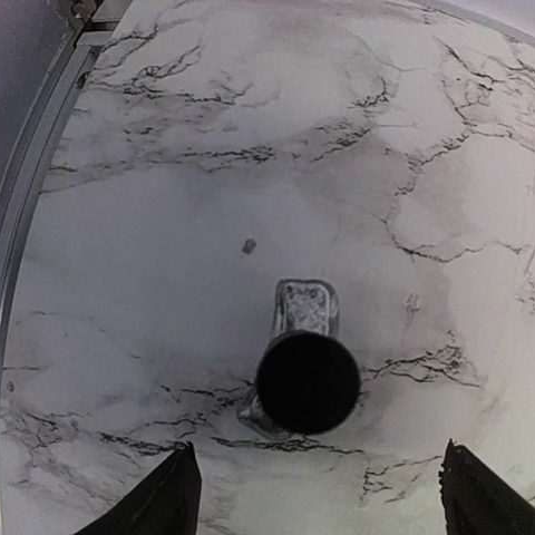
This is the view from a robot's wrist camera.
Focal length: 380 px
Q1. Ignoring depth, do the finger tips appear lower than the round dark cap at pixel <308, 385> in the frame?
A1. yes

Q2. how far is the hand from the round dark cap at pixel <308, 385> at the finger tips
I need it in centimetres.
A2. 5.7

